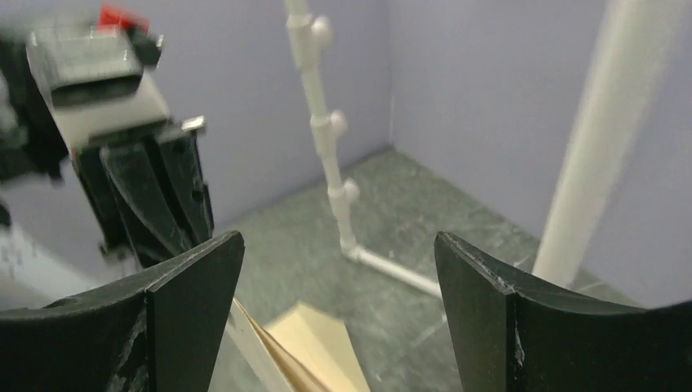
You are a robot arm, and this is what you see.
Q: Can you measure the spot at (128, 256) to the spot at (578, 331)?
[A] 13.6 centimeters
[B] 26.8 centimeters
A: B
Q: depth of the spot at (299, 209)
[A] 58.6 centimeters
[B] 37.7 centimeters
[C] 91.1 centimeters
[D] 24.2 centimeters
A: C
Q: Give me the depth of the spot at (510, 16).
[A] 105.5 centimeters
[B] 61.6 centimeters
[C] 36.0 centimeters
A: B
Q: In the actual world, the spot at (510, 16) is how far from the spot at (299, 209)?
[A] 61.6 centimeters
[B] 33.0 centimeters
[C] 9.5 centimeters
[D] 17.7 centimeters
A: A
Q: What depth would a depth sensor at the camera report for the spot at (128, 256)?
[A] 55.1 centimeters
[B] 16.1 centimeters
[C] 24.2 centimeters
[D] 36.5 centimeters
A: C
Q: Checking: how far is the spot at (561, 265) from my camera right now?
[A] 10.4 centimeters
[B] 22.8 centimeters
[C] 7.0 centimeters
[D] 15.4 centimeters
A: B
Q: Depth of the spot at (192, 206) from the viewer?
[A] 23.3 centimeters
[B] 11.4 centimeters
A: A
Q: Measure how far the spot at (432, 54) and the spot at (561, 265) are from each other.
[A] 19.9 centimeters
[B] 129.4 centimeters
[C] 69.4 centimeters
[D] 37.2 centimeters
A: C
